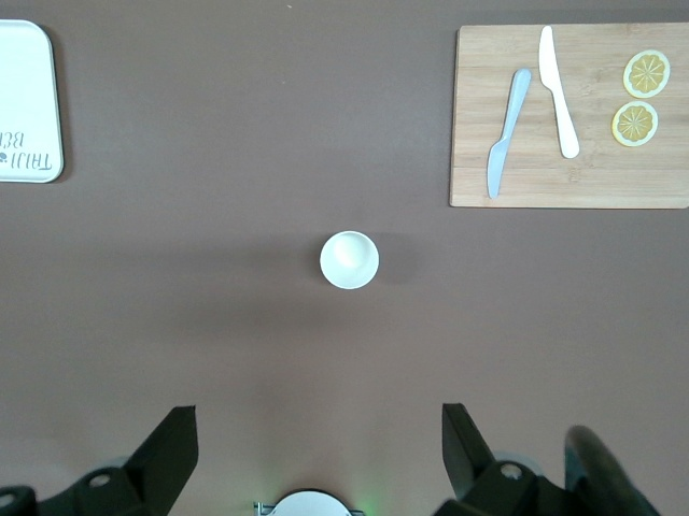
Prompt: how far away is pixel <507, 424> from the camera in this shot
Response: 657mm

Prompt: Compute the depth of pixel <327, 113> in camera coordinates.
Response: 585mm

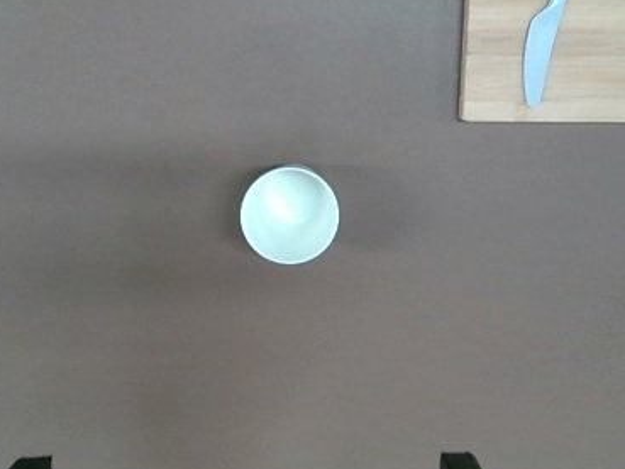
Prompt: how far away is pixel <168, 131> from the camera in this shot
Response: 568mm

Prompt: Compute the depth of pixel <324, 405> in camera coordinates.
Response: 633mm

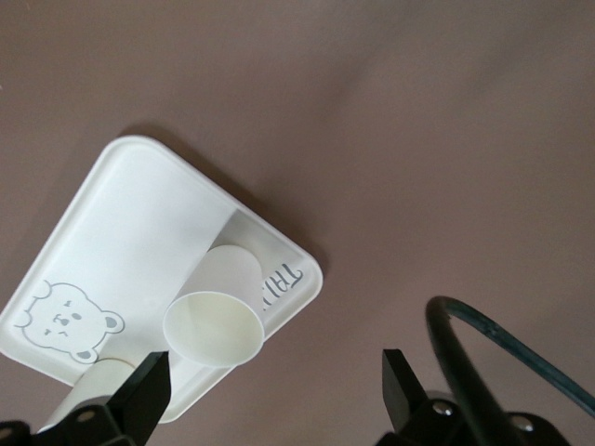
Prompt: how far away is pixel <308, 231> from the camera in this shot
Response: 322mm

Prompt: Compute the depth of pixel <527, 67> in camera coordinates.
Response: 256mm

